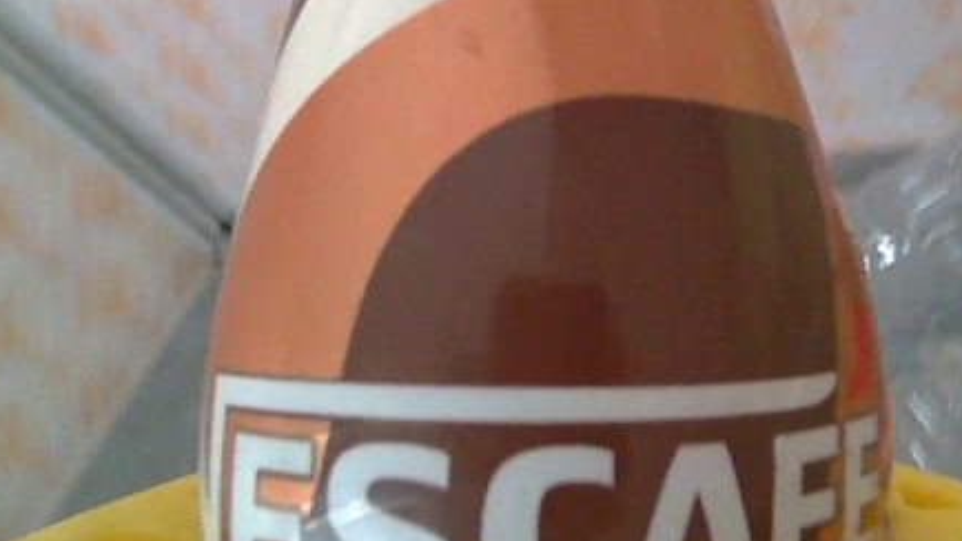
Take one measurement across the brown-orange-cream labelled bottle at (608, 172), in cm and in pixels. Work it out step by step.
Physical span ≈ 4.5 cm
Edge pixels: (253, 172), (827, 172)
Span in the image = 827 − 253 = 574 px
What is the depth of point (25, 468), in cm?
72.3
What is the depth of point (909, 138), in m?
0.497
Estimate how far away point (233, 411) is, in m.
0.061
